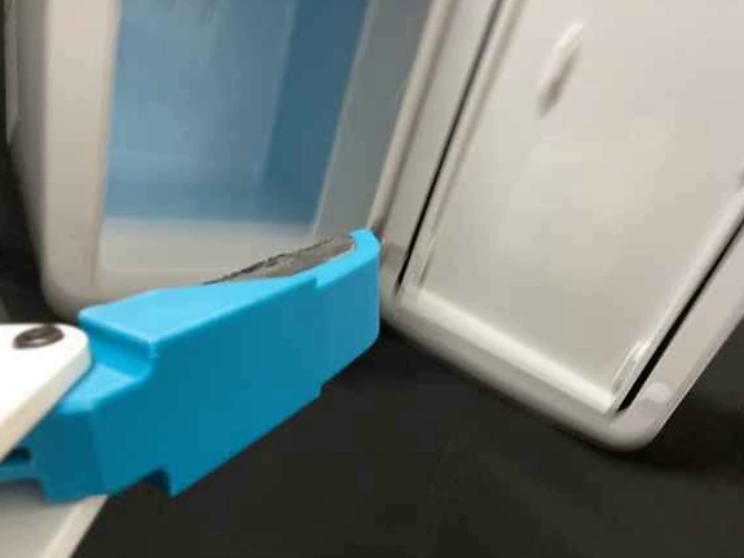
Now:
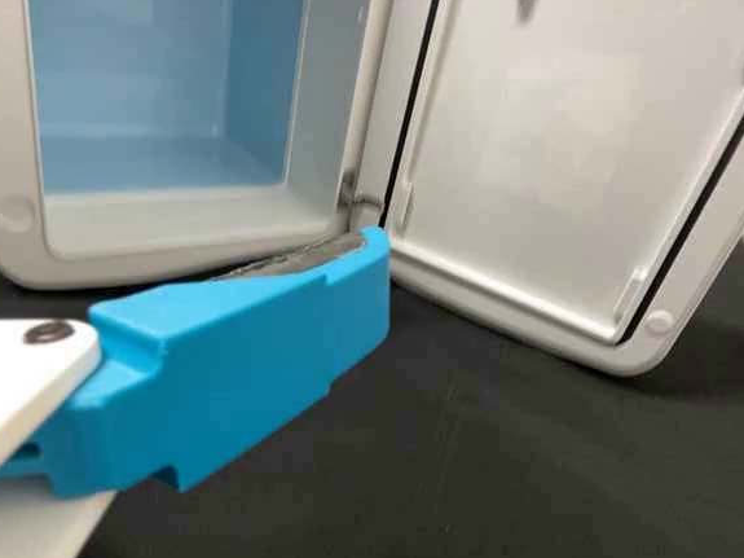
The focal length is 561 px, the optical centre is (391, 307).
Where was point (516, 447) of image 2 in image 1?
[505, 502]
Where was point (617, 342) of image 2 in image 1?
[615, 411]
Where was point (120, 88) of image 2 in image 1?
[177, 126]
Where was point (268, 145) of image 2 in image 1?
[304, 191]
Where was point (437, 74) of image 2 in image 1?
[466, 146]
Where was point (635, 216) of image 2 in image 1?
[638, 295]
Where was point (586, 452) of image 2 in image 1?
[572, 516]
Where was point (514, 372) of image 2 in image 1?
[511, 429]
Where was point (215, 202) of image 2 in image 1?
[249, 238]
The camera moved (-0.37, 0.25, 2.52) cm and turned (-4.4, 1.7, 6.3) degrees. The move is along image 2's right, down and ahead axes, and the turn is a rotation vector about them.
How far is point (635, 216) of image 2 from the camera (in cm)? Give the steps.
In image 1: (638, 295)
Lens distortion: small
Without the rotation = (638, 295) rotated by (4.4, -1.7, -6.3) degrees = (615, 226)
Shift in x = 615 - 635 = -20 px
Pixels from centre = 615 - 391 = 224 px
Depth = (focal length * move right - pixels from centre * move ahead) / shift = (561 * (-0.37) - 224 * 2.52) / (-20) = (-207.57 - 564.48) / (-20) = -772.05 / (-20) = 38.6 cm
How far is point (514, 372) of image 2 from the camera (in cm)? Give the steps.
In image 1: (511, 429)
Lens distortion: small
Without the rotation = (511, 429) rotated by (4.4, -1.7, -6.3) degrees = (502, 371)
Shift in x = 502 - 514 = -12 px
Pixels from centre = 502 - 391 = 111 px
Depth = (focal length * move right - pixels from centre * move ahead) / shift = (561 * (-0.37) - 111 * 2.52) / (-12) = (-207.57 - 279.72) / (-12) = -487.29 / (-12) = 40.6 cm
